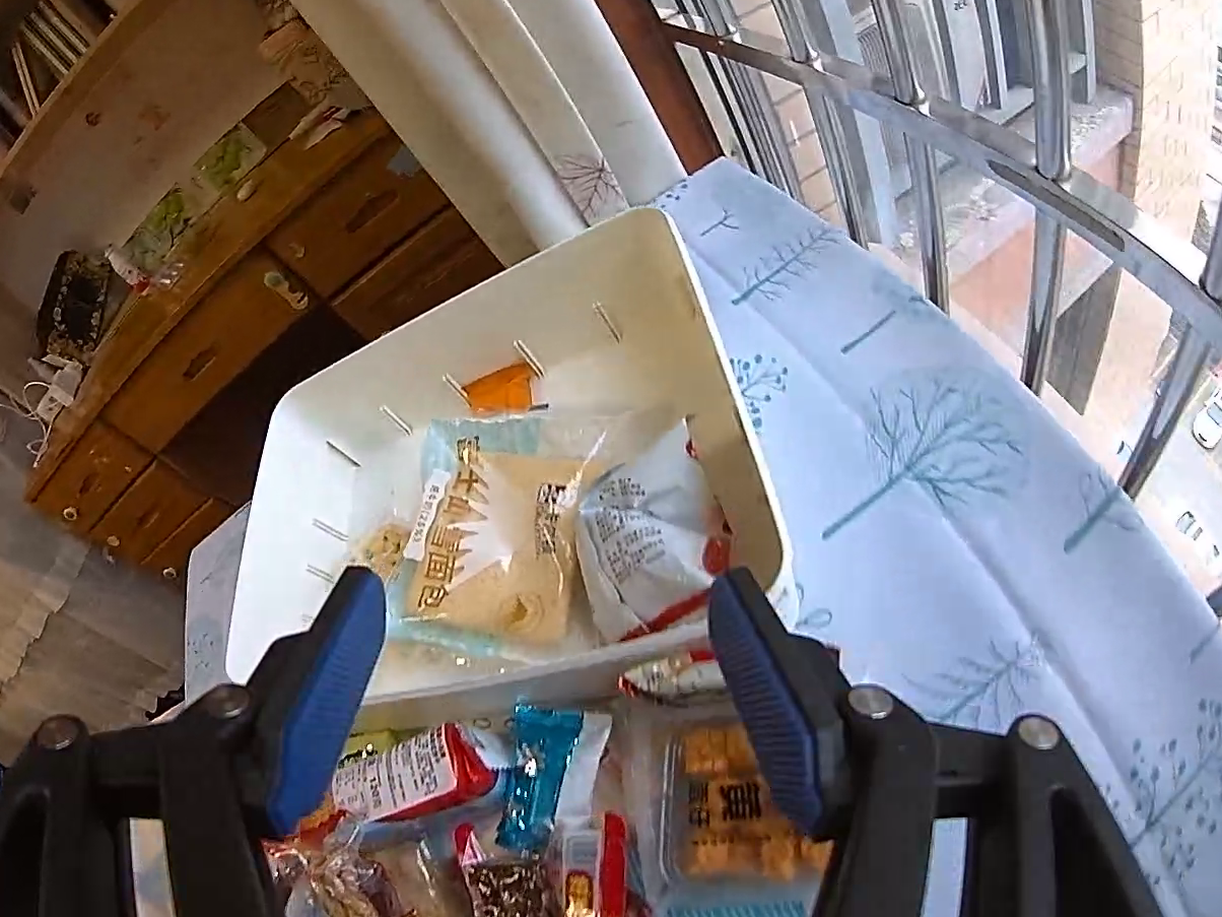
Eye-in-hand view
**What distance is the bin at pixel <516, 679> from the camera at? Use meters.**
0.231 meters

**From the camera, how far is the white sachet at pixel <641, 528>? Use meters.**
0.266 meters

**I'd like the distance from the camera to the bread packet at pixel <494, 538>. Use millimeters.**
333 millimeters

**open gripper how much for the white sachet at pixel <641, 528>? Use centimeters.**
6.8 centimeters

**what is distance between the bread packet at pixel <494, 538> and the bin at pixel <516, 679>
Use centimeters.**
10.9 centimeters

